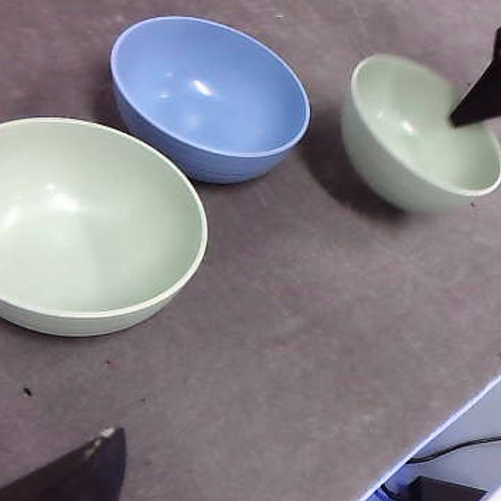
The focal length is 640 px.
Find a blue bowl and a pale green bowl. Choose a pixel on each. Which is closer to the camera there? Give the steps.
Blue bowl: at (210, 82), depth ≈ 50.2 cm
Pale green bowl: at (419, 133), depth ≈ 56.1 cm
Depths: 50.2 < 56.1
Closer to the camera: blue bowl
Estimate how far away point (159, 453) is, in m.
0.344
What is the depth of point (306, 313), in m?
0.437
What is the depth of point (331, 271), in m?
0.469
